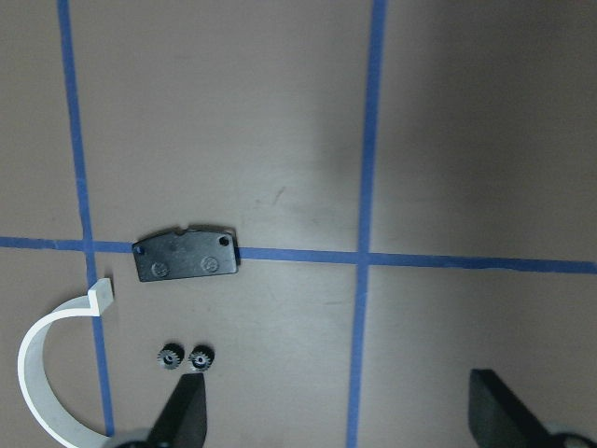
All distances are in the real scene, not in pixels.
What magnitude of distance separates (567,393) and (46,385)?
1.578ft

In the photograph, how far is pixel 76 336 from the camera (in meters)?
0.413

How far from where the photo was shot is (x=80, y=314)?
14.83 inches

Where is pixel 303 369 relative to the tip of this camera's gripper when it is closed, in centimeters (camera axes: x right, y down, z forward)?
(-1.0, 7.1, 22.8)

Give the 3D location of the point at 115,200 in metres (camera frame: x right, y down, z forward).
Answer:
(-0.160, -0.022, 0.372)

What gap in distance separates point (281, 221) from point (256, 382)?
15.5 cm

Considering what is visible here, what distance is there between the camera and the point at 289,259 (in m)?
0.364

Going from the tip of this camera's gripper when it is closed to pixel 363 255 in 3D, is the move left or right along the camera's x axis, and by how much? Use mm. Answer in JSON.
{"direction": "right", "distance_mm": 39}

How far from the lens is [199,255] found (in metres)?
0.363

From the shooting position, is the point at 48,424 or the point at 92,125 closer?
the point at 92,125

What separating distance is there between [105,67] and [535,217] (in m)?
0.354

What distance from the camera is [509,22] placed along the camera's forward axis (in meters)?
0.297

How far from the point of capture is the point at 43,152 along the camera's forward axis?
1.212 ft

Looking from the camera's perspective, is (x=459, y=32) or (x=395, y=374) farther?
(x=395, y=374)

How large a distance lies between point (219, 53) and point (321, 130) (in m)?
0.097

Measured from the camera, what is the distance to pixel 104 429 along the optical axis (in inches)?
17.16

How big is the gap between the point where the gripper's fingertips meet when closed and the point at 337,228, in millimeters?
200

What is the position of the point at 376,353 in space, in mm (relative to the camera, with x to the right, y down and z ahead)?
(65, 110, 375)

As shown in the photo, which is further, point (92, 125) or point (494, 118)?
point (92, 125)

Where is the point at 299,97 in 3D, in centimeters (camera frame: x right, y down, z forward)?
(-0.1, -9.8, 32.9)

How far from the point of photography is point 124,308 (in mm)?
398

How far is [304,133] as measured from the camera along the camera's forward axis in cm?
33.6

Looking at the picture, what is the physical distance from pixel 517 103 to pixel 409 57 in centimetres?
8.4

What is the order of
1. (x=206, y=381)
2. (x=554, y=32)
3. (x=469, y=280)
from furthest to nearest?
1. (x=206, y=381)
2. (x=469, y=280)
3. (x=554, y=32)

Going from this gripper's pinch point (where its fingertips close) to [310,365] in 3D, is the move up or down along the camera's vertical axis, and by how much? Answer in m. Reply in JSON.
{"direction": "down", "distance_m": 0.067}

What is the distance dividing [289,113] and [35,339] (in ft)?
1.022

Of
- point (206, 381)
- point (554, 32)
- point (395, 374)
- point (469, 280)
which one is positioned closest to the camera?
point (554, 32)
